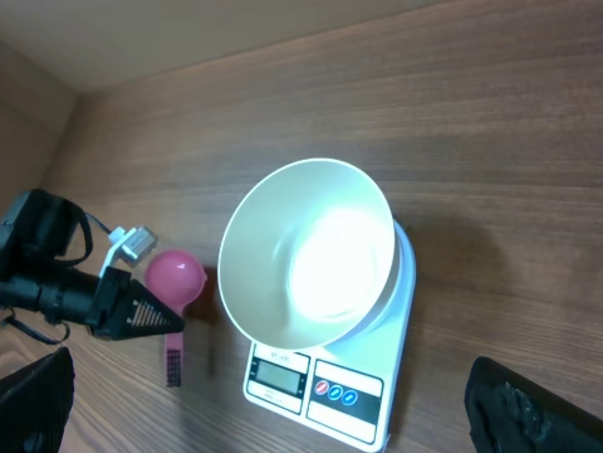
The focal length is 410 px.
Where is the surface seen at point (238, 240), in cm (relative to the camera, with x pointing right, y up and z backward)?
(-6.3, -1.4, -39.5)

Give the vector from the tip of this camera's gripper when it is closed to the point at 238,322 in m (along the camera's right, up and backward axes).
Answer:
(-0.048, -0.048, -0.252)

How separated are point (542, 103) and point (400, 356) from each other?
10.41 inches

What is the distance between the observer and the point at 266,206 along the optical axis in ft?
1.321

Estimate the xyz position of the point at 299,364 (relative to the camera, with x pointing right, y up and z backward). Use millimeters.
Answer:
(-3, -133, -394)

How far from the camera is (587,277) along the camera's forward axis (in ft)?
1.067

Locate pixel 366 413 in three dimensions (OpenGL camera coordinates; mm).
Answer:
(54, -159, -351)

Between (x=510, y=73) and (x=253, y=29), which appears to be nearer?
(x=510, y=73)

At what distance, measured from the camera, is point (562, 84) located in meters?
0.386

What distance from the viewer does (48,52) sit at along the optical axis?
2.599ft

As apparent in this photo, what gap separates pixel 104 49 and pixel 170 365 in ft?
1.991

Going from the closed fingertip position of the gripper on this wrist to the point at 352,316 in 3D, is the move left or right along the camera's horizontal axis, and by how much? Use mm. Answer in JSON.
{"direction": "right", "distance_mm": 52}

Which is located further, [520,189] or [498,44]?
[498,44]

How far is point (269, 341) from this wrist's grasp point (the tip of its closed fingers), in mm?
247

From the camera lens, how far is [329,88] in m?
0.530

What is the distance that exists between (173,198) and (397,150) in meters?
0.346

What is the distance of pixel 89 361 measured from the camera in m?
0.584

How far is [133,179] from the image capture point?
69.3 centimetres

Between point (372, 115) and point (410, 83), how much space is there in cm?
5.3

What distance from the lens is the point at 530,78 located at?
0.402 meters

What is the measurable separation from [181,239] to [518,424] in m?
0.539

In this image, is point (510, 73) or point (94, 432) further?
point (94, 432)

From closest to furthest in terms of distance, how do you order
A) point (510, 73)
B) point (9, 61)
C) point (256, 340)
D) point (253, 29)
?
point (256, 340)
point (510, 73)
point (253, 29)
point (9, 61)

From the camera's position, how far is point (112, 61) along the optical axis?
2.538 feet

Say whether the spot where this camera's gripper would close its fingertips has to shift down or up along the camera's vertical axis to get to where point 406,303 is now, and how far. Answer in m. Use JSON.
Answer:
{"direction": "down", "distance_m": 0.033}

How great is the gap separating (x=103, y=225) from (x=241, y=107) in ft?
1.050

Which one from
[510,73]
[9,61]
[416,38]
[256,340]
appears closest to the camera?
[256,340]
